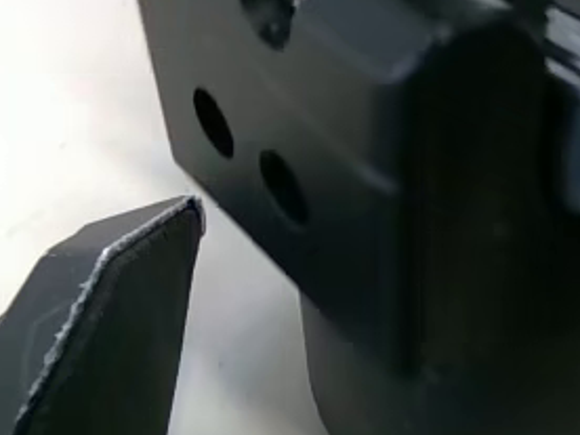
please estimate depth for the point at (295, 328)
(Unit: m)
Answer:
0.111 m
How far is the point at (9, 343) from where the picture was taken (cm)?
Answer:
7.0 cm
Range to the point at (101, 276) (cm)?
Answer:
7.6 cm
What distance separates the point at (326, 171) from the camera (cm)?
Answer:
6.2 cm
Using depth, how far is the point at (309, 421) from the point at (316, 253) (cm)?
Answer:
3.8 cm
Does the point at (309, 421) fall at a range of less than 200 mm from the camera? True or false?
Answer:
True
